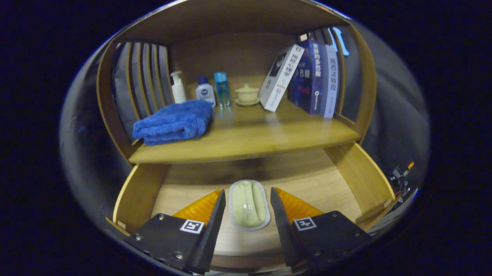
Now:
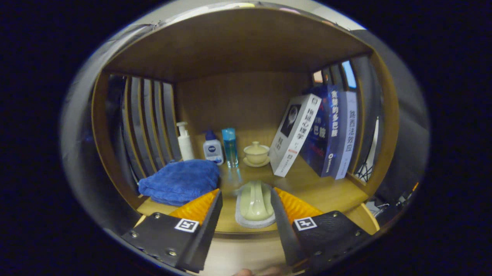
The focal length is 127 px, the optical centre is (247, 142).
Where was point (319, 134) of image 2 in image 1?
[304, 75]
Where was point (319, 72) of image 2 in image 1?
[304, 35]
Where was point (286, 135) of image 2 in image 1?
[274, 76]
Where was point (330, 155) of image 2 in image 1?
[316, 92]
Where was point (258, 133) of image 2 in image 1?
[249, 79]
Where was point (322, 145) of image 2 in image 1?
[307, 84]
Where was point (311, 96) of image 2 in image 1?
[295, 46]
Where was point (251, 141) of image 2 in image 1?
[242, 84]
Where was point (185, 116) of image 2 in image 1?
[178, 70]
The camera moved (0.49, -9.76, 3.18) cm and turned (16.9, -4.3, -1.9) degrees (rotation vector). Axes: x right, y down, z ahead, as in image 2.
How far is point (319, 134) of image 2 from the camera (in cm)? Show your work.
Same point in image 1: (304, 75)
Lens distortion: too large to triangulate
Depth ≈ 29.5 cm
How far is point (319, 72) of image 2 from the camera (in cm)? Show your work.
Same point in image 1: (304, 35)
Lens distortion: too large to triangulate
Depth ≈ 32.9 cm
